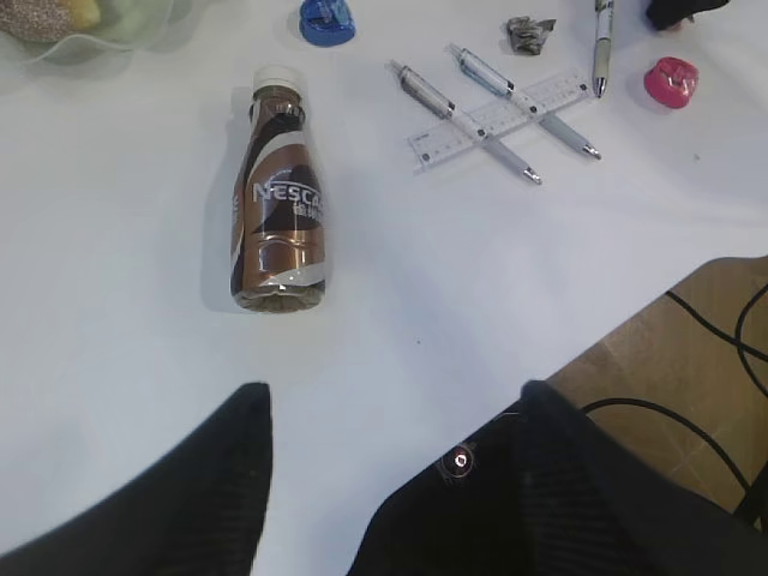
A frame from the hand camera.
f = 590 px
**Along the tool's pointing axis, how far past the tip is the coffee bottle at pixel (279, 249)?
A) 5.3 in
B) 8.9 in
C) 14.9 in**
B)

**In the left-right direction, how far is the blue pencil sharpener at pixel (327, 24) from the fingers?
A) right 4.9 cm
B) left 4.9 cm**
B)

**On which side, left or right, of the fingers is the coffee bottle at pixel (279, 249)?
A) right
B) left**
B)

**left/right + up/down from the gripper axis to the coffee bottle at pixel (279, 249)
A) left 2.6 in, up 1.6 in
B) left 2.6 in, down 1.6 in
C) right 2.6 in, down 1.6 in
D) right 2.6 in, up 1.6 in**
B)

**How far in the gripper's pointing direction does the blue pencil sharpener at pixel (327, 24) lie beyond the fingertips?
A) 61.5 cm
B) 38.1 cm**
B)

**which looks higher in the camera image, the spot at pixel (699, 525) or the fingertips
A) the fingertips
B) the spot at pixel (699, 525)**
A)

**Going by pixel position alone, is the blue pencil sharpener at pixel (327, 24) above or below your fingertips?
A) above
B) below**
A)

